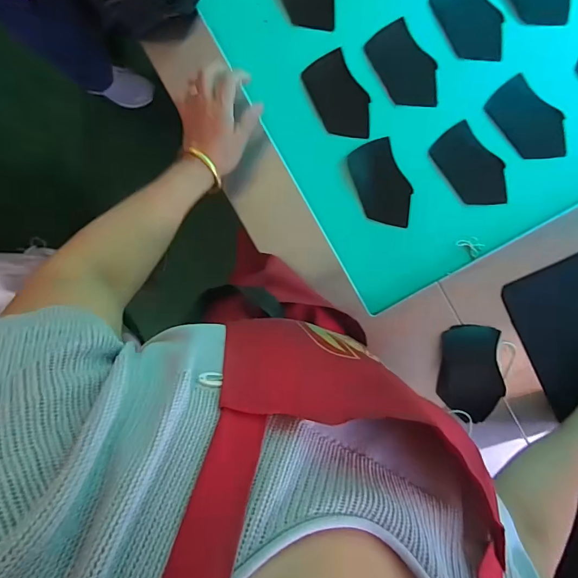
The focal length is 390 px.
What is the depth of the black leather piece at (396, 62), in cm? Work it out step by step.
Opposite edges: (388, 25), (435, 106)
Actual span ≈ 13.7 cm
Apparent span = √((435 − 388)² + (106 − 25)²) = 94 px
Depth = focal length × actual span ÷ apparent span = 390 × 13.7 ÷ 94 = 56.8 cm
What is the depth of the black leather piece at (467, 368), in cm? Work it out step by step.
Opposite edges: (471, 324), (471, 424)
Actual span ≈ 13.8 cm
Apparent span = 424 − 324 = 100 px
Depth = focal length × actual span ÷ apparent span = 390 × 13.8 ÷ 100 = 53.8 cm
